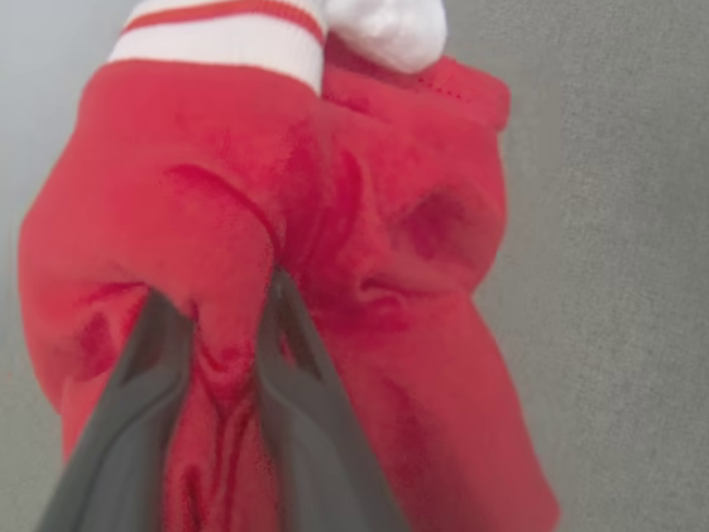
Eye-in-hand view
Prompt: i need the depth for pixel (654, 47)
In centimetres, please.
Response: From the viewpoint of this photo, pixel (654, 47) is 47.4 centimetres away.

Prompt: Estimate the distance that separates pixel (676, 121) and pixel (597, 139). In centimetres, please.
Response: The actual distance between pixel (676, 121) and pixel (597, 139) is close to 5.5 centimetres.

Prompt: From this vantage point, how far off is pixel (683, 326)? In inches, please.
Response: The z-distance from the camera to pixel (683, 326) is 14.6 inches.

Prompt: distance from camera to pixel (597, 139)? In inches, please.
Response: The distance between the lens and pixel (597, 139) is 17.2 inches.

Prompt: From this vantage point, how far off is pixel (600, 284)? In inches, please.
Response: Relative to the camera, pixel (600, 284) sits at a depth of 15.1 inches.

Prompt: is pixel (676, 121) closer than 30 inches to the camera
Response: Yes.

